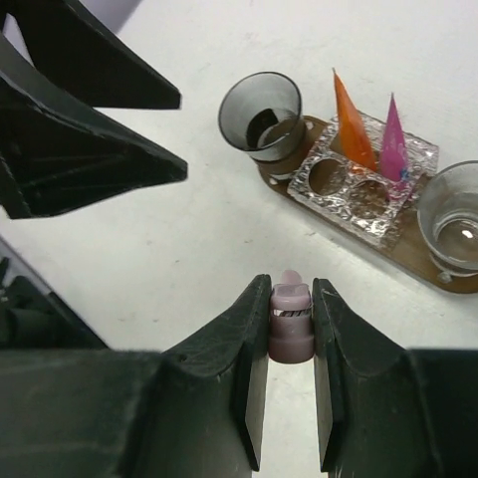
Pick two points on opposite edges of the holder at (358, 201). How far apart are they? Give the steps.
True size: about 10.3 cm
Opposite edges: (368, 246), (431, 144)
Apparent size = sqrt((431 - 368)^2 + (246 - 144)^2) = 120 px
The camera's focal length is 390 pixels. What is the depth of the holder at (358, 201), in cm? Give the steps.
Distance = focal length * true size / apparent size = 390 * 10.3 / 120 = 33.5 cm
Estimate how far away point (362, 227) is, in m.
0.339
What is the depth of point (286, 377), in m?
0.433
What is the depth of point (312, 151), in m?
0.366
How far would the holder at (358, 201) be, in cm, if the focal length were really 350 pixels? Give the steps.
Distance = focal length * true size / apparent size = 350 * 10.3 / 120 = 30.0 cm
